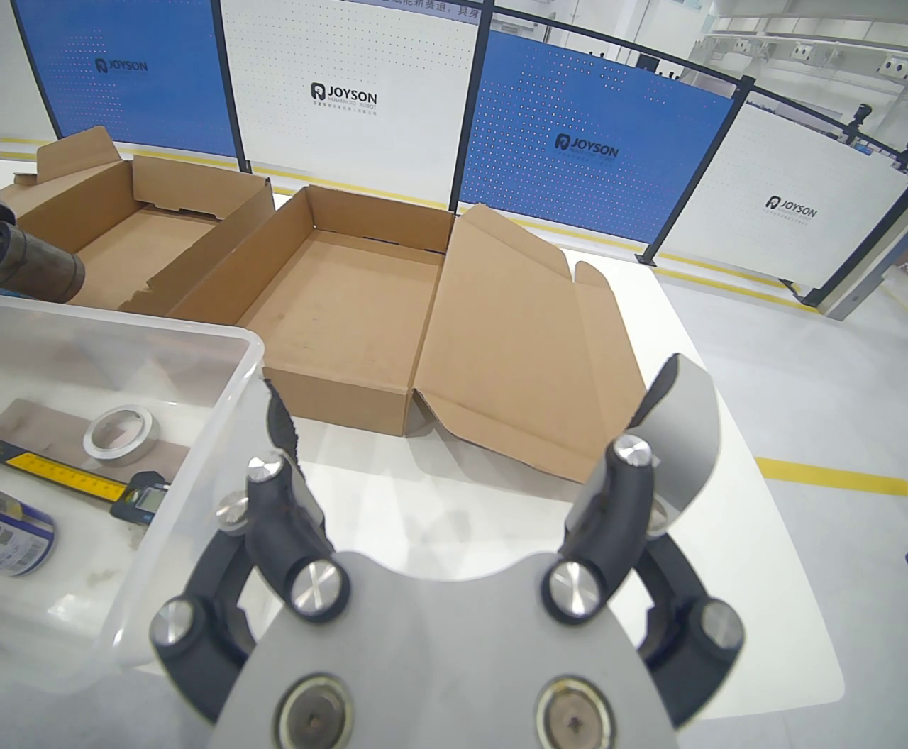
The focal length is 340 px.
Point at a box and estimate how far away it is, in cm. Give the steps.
Position in the image: (370, 303)
Edge pixels: (213, 269), (638, 368)
Span in pixels = √((638 - 213)² + (368 - 269)²) = 436 px
Actual span ≈ 48.3 cm
Distance from the camera = focal length × actual span / span in pixels = 340 × 48.3 / 436 = 37.7 cm
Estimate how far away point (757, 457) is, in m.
1.325
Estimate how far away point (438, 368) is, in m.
0.282
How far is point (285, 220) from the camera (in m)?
0.425
